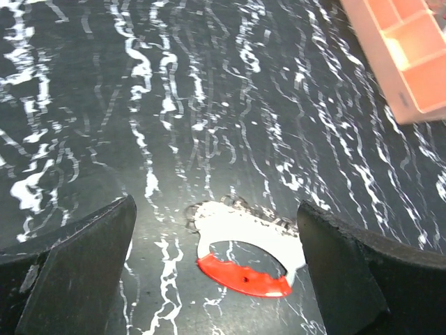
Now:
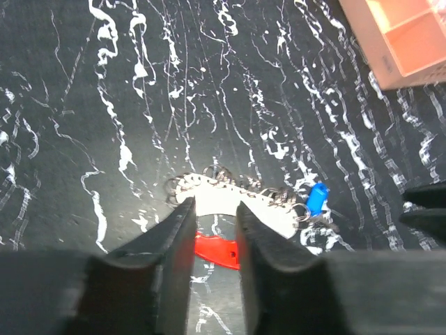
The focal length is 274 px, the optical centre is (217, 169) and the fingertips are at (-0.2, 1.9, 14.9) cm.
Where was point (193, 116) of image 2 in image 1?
[213, 148]
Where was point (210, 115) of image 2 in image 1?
[229, 147]
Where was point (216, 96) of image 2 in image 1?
[235, 129]
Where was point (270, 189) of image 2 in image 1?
[283, 219]
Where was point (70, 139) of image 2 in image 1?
[104, 167]
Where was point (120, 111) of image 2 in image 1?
[149, 142]
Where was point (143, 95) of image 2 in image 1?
[170, 127]
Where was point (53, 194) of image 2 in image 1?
[87, 215]
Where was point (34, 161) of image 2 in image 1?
[73, 186]
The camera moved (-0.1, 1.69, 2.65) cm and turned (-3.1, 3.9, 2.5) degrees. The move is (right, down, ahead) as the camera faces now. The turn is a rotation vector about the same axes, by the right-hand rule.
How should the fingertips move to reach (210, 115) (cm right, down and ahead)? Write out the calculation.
Same point in image 1: (229, 147)
Lens distortion: small
Without the rotation = (229, 147) rotated by (3.1, -3.9, -2.5) degrees = (209, 132)
Parallax in y = 132 - 115 = 17 px
Pixels from centre = 132 - 169 = -37 px
Depth = (focal length × move down - pixels from centre × move ahead) / parallax = (274 × 1.69 - (-37) × 2.65) / 17 = (463.06 - (-98.05)) / 17 = 561.11 / 17 = 33.0 cm
Right of the camera = (x - centre x) × depth / focal length = (210 - 217) × 33.0 / 274 = -0.8 cm
Down from the camera = (y - centre y) × depth / focal length = (115 - 169) × 33.0 / 274 = -6.5 cm
From the fingertips = (right, down, depth) - fingertips = (-0.8, -6.5, 33.0) - (-0.2, 1.9, 14.9) = (-0.6, -8.4, 18.1) cm
Between the fingers? no
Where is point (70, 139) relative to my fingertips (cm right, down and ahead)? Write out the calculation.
Same point in image 1: (104, 167)
Lens distortion: small
Without the rotation = (104, 167) rotated by (3.1, -3.9, -2.5) degrees = (81, 157)
Parallax in y = 157 - 139 = 18 px
Pixels from centre = 157 - 169 = -12 px
Depth = (focal length × move down - pixels from centre × move ahead) / parallax = (274 × 1.69 - (-12) × 2.65) / 18 = (463.06 - (-31.8)) / 18 = 494.86 / 18 = 27.5 cm
Right of the camera ≈ -15.0 cm
Down from the camera ≈ -3.0 cm
From the fingertips = (right, down, depth) - fingertips = (-15.0, -3.0, 27.5) - (-0.2, 1.9, 14.9) = (-14.8, -4.9, 12.6) cm
Between the fingers? no
